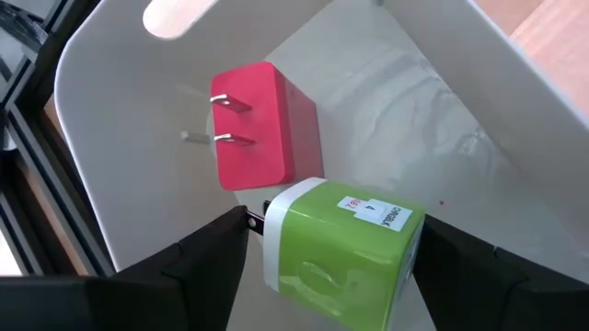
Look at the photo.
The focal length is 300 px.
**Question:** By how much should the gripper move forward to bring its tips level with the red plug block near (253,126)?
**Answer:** 1.4 cm.

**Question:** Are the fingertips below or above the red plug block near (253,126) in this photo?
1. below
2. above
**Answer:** 1. below

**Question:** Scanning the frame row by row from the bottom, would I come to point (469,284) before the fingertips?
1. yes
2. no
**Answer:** 1. yes

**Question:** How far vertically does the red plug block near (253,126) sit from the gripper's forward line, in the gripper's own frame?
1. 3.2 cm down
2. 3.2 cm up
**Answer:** 2. 3.2 cm up

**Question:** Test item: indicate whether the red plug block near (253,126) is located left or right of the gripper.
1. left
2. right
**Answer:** 1. left

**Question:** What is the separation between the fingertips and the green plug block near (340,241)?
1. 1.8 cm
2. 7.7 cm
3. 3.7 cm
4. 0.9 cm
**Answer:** 3. 3.7 cm

